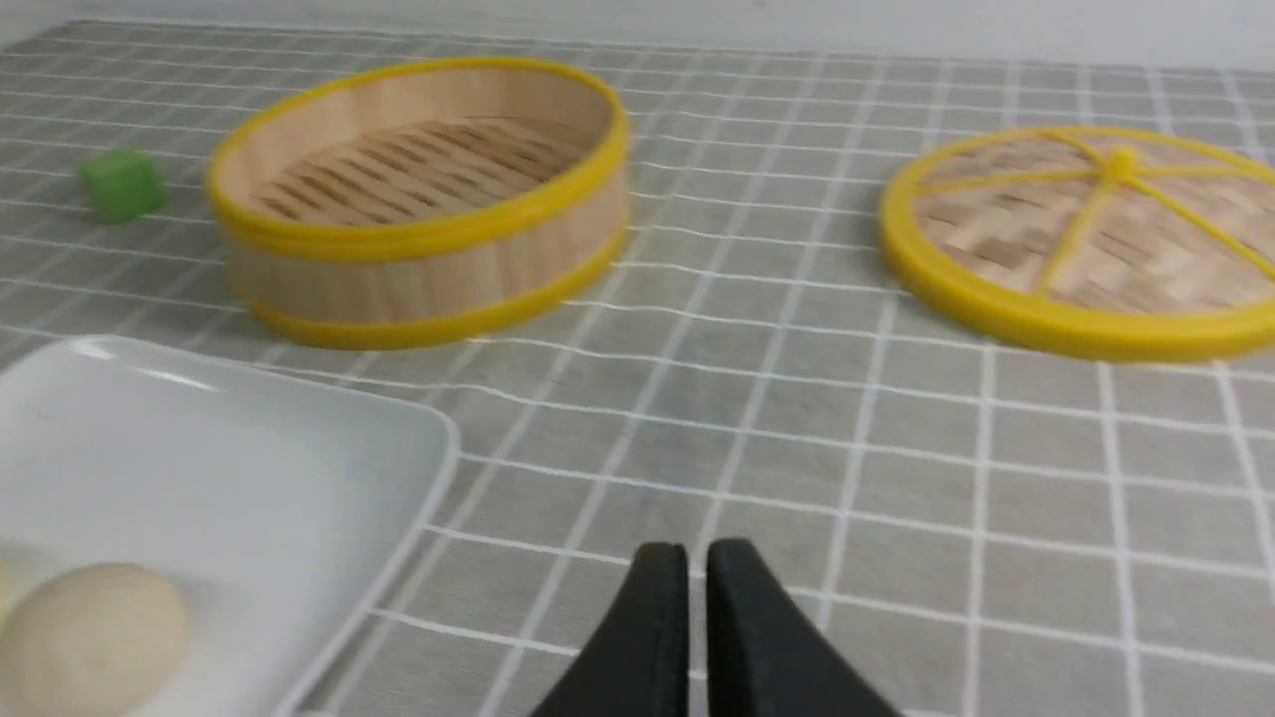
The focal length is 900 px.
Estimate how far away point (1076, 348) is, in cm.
40.9
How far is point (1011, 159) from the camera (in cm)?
50.2
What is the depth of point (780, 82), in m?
0.69
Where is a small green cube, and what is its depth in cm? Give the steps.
Position in the image: (122, 177)
Edge pixels: (109, 150), (135, 217)
Size in pixels = sqrt((135 - 109)^2 + (217 - 150)^2) = 72 px
Real size: about 4.4 cm
Depth = focal length * real size / size in pixels = 900 * 4.4 / 72 = 55.0 cm
